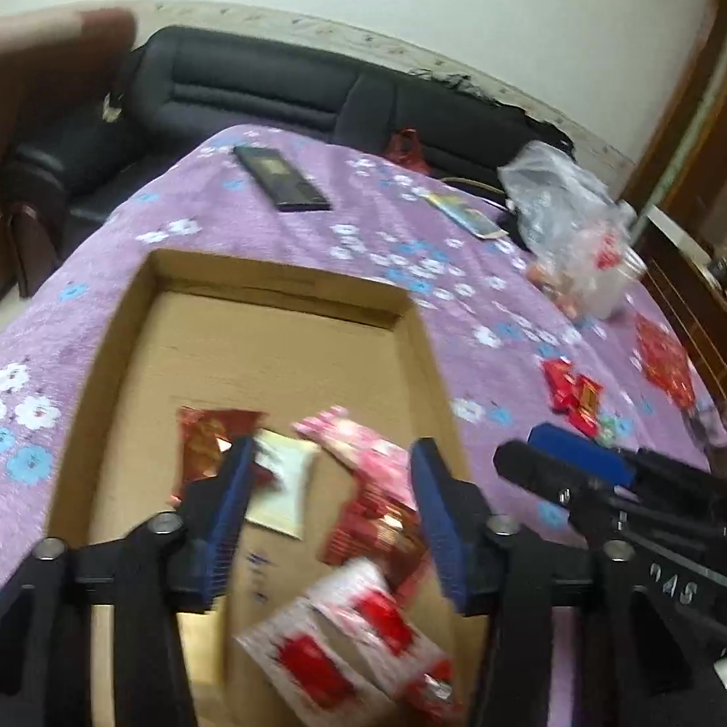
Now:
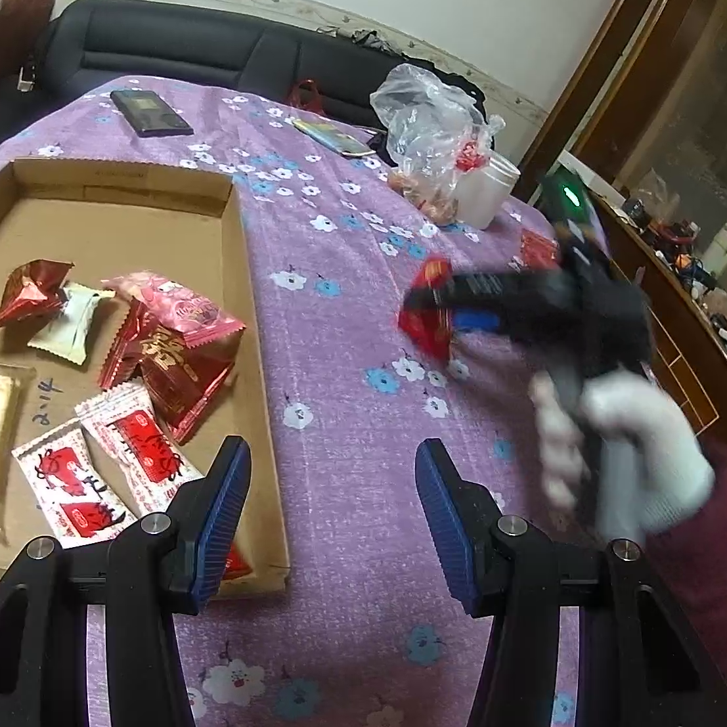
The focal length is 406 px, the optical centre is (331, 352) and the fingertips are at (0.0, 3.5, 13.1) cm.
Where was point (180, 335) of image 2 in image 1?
[413, 513]
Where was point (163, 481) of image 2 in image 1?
[401, 654]
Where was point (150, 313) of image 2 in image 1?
[376, 485]
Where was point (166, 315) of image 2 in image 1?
[396, 489]
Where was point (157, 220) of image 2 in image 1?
[328, 334]
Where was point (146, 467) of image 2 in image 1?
[387, 645]
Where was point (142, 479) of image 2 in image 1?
[386, 657]
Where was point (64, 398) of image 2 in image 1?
[281, 573]
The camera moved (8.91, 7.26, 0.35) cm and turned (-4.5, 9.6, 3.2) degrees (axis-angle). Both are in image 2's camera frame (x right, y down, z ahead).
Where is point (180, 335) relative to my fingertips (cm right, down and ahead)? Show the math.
Same point in image 1: (413, 513)
Lens distortion: too large to triangulate
Depth by eye ≈ 19.4 cm
Right of the camera ≈ -7.6 cm
Down from the camera ≈ -0.8 cm
From the fingertips = (right, down, depth) − fingertips = (-7.6, -0.8, 19.4) − (0.0, 3.5, 13.1) = (-7.6, -4.3, 6.3) cm
Between the fingers? no
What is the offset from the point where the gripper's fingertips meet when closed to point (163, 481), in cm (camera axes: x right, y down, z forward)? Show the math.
Same point in image 1: (401, 654)
Lens distortion: too large to triangulate
Depth by eye ≈ 16.1 cm
Right of the camera ≈ -7.4 cm
Down from the camera ≈ 5.7 cm
From the fingertips = (right, down, depth) − fingertips = (-7.4, 5.7, 16.1) − (0.0, 3.5, 13.1) = (-7.4, 2.2, 3.0) cm
Between the fingers? no
